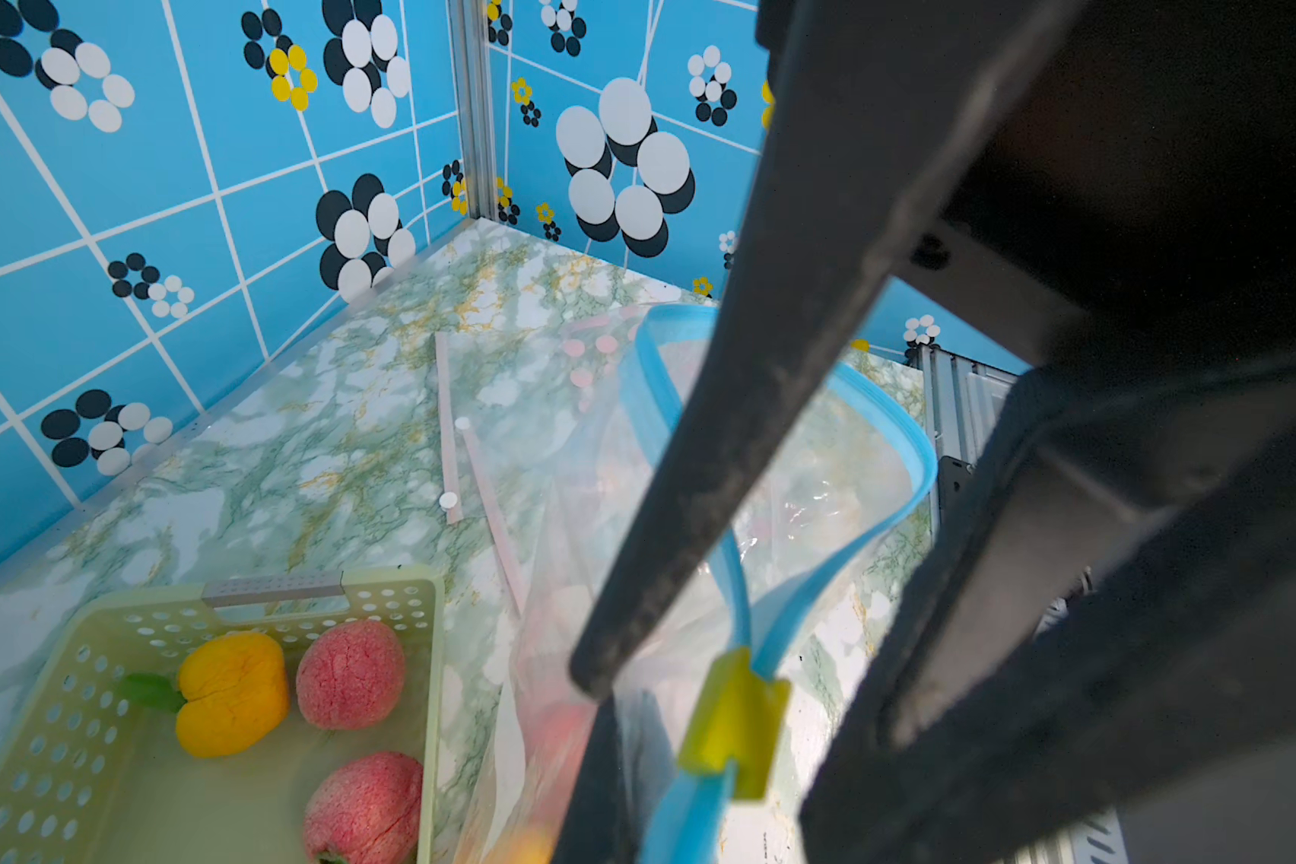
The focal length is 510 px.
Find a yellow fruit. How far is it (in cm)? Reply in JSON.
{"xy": [230, 691], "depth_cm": 31.6}
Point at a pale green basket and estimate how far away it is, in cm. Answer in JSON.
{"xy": [100, 632], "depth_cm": 31.6}
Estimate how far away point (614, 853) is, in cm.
6.1
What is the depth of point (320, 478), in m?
0.488
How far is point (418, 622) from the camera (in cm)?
38.2
